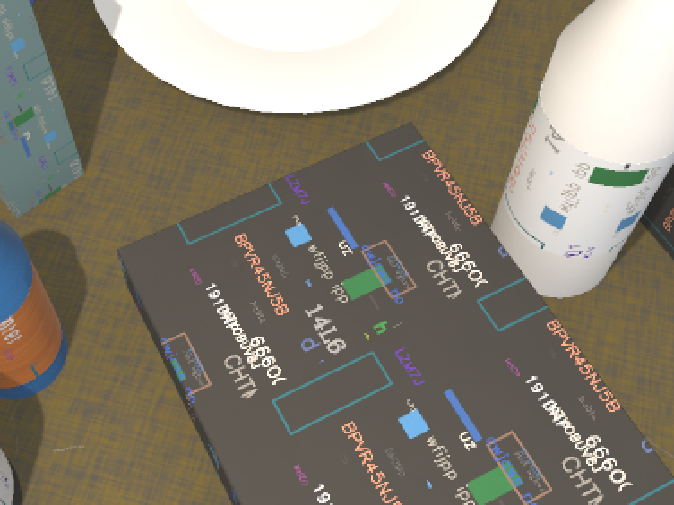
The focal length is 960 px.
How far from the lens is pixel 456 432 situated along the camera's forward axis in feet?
1.319

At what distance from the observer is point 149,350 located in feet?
1.494

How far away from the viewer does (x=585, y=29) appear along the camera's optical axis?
35.8 centimetres

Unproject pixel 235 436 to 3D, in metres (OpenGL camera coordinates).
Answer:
(-0.042, -0.075, -0.396)

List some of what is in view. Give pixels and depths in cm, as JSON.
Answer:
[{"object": "bottle", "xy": [633, 70], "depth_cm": 34.6}, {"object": "box", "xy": [391, 402], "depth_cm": 40.7}]

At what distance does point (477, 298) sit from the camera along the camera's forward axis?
17.03 inches

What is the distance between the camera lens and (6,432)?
432 mm

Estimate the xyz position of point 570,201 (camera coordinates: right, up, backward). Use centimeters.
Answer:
(9.6, 2.1, -40.9)

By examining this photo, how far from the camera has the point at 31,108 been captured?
435mm

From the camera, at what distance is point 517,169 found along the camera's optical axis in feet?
1.424

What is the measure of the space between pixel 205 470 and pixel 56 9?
0.971 ft

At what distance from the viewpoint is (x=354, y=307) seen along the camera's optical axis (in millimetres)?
427
